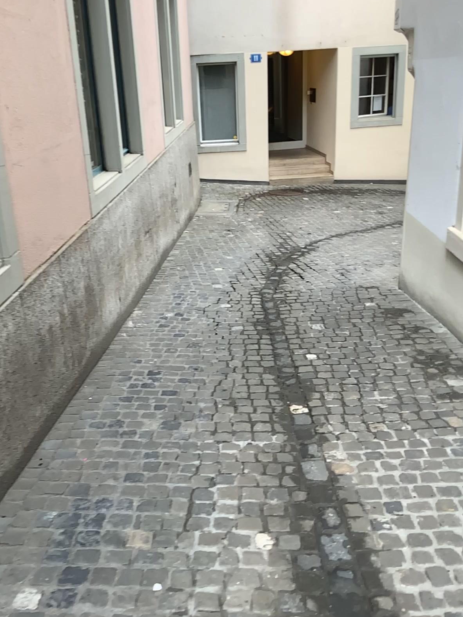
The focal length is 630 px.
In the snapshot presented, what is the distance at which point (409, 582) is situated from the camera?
2.30 m

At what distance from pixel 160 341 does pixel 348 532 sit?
2482mm

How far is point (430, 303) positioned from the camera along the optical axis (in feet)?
16.2

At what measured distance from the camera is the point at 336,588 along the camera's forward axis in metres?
2.29

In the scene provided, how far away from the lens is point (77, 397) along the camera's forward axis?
3.81m

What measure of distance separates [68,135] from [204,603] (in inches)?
107

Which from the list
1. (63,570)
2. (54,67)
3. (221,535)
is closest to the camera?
(63,570)

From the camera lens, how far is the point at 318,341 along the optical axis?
4.64 metres

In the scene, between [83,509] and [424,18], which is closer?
[83,509]

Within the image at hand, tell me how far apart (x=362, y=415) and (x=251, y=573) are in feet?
4.54

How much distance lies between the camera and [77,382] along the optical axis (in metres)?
3.99

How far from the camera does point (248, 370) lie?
421cm

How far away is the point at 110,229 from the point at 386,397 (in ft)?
7.92

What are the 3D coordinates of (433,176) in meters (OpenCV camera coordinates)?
(1.47, -0.96, 4.57)

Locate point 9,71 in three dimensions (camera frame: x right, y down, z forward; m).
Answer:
(-1.13, -1.22, 3.12)

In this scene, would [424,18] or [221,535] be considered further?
[424,18]

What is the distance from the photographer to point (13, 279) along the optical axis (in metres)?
2.93

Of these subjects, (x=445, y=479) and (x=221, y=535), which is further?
(x=445, y=479)

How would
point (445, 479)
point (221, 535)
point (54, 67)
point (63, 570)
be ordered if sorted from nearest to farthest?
point (63, 570) → point (221, 535) → point (445, 479) → point (54, 67)

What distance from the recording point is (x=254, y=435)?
336 centimetres

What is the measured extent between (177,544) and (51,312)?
1.57 meters

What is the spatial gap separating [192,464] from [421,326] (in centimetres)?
250

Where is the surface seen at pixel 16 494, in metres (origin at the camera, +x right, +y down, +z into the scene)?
(-0.97, 0.83, 2.82)
